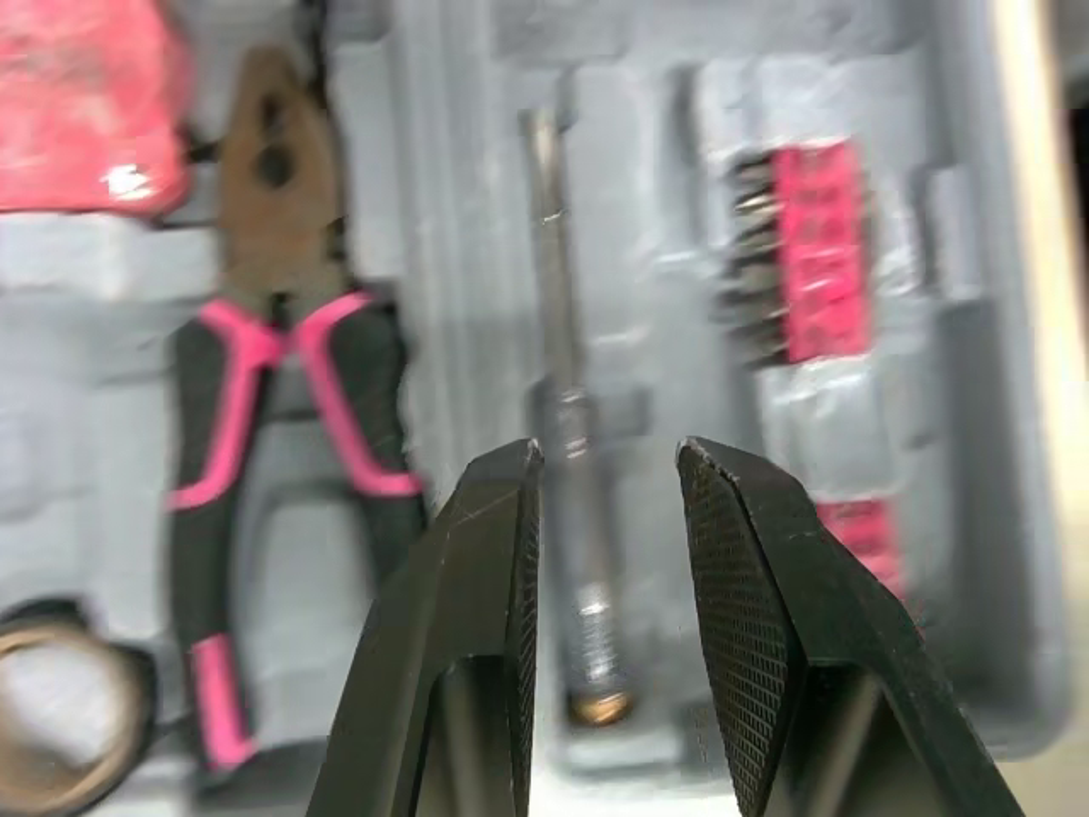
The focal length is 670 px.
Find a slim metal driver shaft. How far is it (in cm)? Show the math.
Pixel: (575, 492)
Endpoints: (526, 112), (605, 723)
Size in the image = √((605 - 526)² + (723 - 112)²) = 616 px
Physical size ≈ 13.5 cm
Depth = focal length × physical size / size in the image = 670 × 13.5 / 616 = 14.7 cm
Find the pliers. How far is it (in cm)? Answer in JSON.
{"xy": [278, 157], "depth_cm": 14.1}
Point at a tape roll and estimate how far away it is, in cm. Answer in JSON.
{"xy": [77, 782], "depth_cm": 13.3}
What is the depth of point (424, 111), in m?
0.146
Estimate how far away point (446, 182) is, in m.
0.145
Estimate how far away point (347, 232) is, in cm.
14.3
